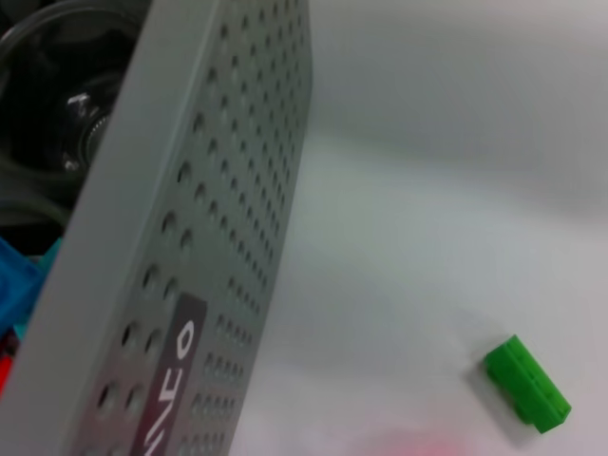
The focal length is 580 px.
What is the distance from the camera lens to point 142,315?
10.0 cm

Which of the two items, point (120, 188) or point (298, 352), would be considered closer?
point (120, 188)

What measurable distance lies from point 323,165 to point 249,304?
89 millimetres

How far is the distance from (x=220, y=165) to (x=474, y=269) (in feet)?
0.450

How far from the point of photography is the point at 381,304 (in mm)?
229

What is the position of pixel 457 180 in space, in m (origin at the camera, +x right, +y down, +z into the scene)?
(0.066, -0.021, 0.241)

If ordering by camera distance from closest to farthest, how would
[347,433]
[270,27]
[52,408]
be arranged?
[52,408], [270,27], [347,433]

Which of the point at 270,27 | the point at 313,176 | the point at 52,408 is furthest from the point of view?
the point at 313,176

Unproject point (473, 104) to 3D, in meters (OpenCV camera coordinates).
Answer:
(0.076, -0.055, 0.251)

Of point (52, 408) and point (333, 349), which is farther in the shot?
point (333, 349)

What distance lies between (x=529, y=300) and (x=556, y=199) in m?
0.043

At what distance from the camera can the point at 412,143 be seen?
248 mm

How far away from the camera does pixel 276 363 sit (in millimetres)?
225

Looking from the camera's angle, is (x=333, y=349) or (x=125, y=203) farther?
(x=333, y=349)

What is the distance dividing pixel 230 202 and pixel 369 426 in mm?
117

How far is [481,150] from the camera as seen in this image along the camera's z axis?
0.244m

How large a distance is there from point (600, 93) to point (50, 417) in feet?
0.819

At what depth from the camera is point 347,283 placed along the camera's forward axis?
0.232m

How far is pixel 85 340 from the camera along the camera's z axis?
0.243ft

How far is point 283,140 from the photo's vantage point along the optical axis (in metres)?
0.193

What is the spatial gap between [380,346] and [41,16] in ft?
0.575

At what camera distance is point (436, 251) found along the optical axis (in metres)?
0.233

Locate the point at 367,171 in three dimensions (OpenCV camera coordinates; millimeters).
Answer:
(30, -26, 246)
